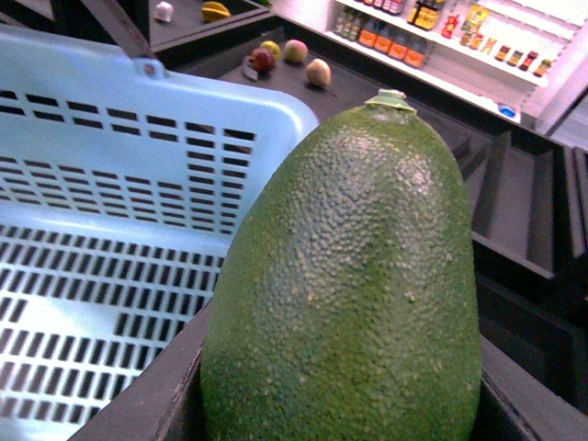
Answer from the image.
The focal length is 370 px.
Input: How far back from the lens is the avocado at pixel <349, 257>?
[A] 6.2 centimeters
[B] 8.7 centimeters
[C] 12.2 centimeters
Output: [A] 6.2 centimeters
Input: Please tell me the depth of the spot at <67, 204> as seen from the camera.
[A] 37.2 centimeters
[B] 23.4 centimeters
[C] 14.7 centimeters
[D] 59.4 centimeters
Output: [A] 37.2 centimeters
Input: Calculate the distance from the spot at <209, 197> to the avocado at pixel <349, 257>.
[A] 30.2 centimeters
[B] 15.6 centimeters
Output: [A] 30.2 centimeters
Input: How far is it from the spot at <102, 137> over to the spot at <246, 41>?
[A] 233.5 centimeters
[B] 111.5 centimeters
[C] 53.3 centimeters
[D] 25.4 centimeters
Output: [B] 111.5 centimeters
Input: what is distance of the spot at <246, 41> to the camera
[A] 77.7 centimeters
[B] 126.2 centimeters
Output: [B] 126.2 centimeters
